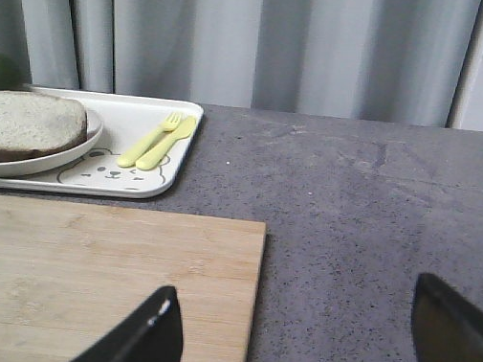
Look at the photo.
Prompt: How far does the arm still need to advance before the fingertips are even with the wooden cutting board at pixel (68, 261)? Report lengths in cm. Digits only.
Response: 24.3

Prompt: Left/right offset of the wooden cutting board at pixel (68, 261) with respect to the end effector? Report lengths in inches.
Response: 7.4 left

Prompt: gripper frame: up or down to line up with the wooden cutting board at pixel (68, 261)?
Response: down

